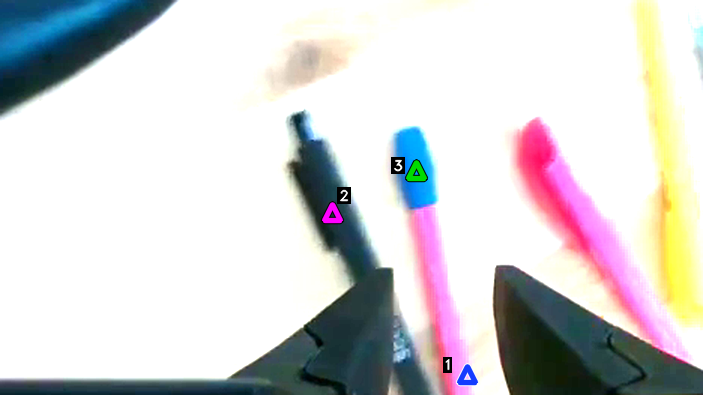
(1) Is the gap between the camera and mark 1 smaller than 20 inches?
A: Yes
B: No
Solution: A: Yes
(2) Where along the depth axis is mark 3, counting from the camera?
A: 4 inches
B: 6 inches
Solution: B: 6 inches
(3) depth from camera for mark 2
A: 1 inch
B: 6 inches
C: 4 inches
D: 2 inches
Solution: B: 6 inches
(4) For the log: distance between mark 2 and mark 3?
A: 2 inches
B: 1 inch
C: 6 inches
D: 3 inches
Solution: B: 1 inch
